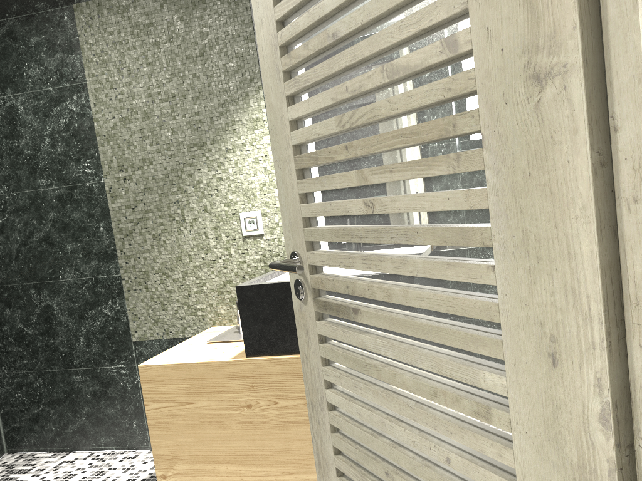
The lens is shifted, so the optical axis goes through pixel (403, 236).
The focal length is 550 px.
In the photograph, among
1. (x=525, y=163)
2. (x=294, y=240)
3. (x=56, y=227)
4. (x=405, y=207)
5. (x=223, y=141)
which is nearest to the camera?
(x=525, y=163)

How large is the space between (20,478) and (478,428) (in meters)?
3.28

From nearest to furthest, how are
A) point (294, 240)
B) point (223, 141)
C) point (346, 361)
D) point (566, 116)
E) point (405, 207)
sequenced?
point (566, 116), point (405, 207), point (346, 361), point (294, 240), point (223, 141)

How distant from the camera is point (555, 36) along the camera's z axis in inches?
29.9

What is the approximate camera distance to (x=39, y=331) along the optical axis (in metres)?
3.35

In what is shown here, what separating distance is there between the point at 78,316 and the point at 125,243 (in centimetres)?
57

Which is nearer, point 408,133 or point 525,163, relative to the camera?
point 525,163

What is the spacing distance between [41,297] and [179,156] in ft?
4.21

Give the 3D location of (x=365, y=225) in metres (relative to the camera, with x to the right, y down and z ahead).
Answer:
(-0.09, -0.03, 1.28)

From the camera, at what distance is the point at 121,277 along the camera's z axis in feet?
10.5

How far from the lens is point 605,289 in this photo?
2.52 feet

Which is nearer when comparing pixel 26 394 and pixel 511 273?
pixel 511 273

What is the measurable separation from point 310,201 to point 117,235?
7.19 feet

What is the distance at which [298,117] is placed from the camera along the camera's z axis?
1.43 metres

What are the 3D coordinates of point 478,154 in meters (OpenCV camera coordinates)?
(0.13, -0.14, 0.92)

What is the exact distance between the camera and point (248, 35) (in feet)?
9.49

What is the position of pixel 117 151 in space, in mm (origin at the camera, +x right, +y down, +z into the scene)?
(-1623, -485, 3114)

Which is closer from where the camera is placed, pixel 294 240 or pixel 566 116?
pixel 566 116

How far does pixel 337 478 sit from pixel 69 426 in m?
2.66

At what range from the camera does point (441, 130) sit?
98 centimetres

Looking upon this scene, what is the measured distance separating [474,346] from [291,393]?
1.59 m

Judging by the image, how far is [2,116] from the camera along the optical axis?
127 inches

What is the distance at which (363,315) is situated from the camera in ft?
4.30
